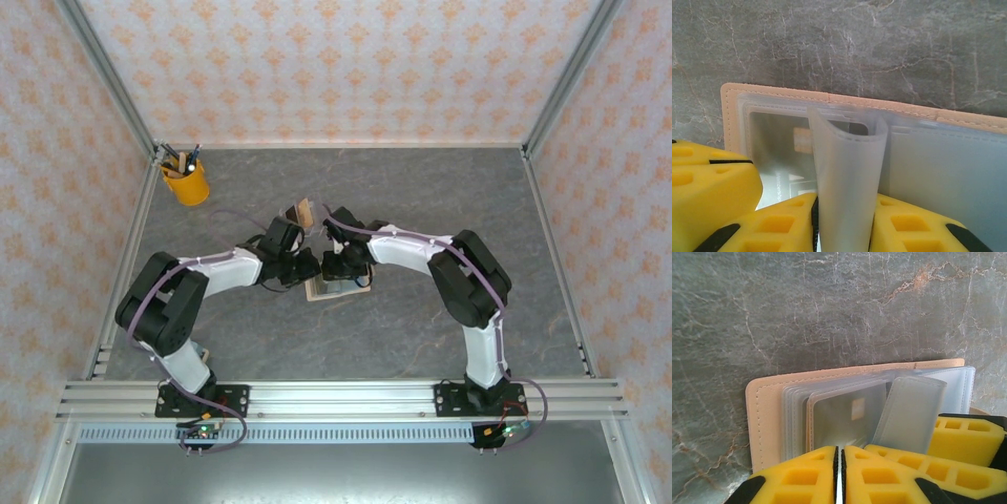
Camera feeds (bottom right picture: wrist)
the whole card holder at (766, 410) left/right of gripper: left
